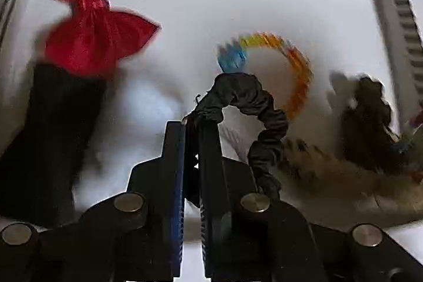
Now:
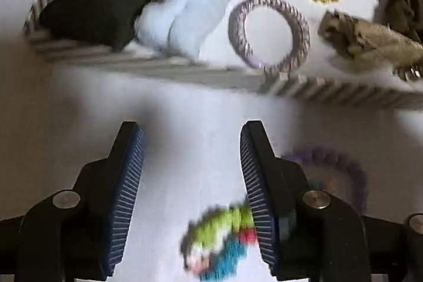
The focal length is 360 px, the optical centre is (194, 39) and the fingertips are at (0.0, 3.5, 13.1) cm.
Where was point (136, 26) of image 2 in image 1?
[75, 198]
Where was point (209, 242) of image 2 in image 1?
out of view
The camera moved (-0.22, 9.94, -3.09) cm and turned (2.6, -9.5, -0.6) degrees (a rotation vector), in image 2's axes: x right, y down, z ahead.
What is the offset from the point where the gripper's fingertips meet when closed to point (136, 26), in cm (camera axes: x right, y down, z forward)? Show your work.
Same point in image 1: (75, 198)
Lens distortion: too large to triangulate
Depth by eye ≈ 20.7 cm
Right of the camera = (x − centre x) × depth / focal length = (136 − 194) × 20.7 / 360 = -3.3 cm
Down from the camera = (y − centre y) × depth / focal length = (26 − 39) × 20.7 / 360 = -0.7 cm
Offset = (right, down, depth) − fingertips = (-3.3, -0.7, 20.7) − (0.0, 3.5, 13.1) = (-3.3, -4.2, 7.6) cm
Would the fingertips close on that exact spot? no
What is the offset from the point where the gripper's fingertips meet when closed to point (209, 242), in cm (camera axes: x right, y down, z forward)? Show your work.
Same point in image 1: out of view, so can't triangulate
Depth by eye ≈ 17.4 cm
Right of the camera ≈ 0.8 cm
Down from the camera ≈ 11.0 cm
Offset = (right, down, depth) − fingertips = (0.8, 11.0, 17.4) − (0.0, 3.5, 13.1) = (0.8, 7.5, 4.3) cm
Would the fingertips close on that exact spot? no
